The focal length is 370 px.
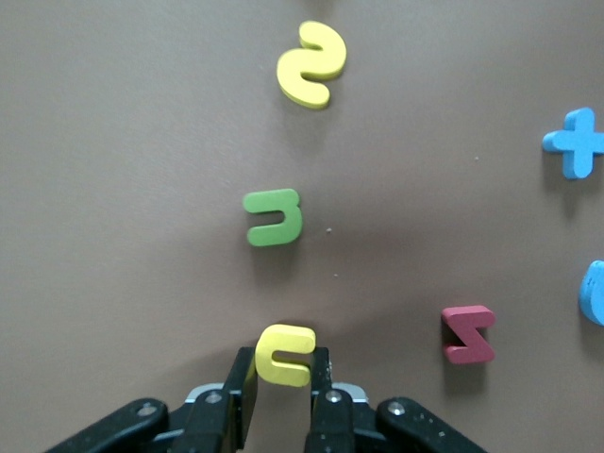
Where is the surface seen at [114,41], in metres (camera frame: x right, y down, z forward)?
(-0.080, -0.080, 0.153)

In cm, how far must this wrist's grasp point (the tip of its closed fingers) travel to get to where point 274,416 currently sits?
2.6

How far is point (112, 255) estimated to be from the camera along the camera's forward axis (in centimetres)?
16.1

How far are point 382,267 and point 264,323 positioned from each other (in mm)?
59

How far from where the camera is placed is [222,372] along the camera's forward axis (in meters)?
0.17

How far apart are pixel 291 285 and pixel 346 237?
0.03m

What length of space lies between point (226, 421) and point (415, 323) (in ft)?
0.33

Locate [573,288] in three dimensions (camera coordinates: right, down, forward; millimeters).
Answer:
(128, 27, 172)

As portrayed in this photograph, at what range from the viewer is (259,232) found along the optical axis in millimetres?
157

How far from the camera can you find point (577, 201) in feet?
0.55

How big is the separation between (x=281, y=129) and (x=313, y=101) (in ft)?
0.06

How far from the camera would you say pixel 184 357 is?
6.55 inches

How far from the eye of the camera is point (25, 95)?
0.15 m

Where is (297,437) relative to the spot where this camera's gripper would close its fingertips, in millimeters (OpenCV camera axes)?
(7, 36, 8)

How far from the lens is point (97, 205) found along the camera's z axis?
0.16 meters

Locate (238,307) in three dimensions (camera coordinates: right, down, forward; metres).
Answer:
(-0.030, 0.035, 0.166)

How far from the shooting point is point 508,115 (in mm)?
163

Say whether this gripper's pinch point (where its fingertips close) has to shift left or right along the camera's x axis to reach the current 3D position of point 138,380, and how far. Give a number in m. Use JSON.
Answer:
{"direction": "left", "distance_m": 0.066}

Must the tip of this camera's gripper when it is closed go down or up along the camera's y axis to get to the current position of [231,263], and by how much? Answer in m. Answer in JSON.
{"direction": "up", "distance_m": 0.047}

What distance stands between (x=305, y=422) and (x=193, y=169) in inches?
5.03

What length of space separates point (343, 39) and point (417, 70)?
0.115ft

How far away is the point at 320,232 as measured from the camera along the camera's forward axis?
0.539ft
